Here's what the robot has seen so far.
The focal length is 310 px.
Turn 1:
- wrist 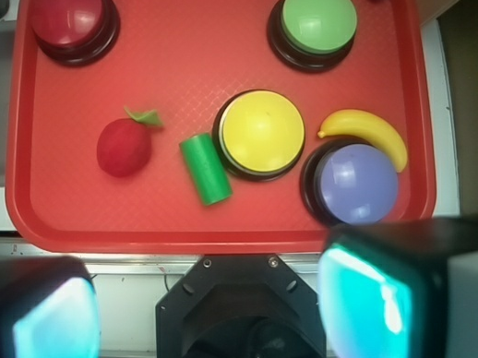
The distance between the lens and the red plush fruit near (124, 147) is 25.6 cm.
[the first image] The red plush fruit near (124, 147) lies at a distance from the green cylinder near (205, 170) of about 7.1 cm.
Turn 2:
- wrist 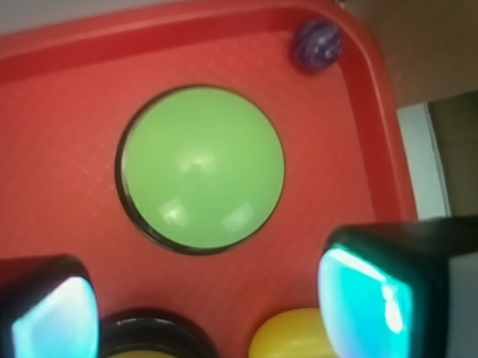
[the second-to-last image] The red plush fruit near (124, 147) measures 4.7 cm across.
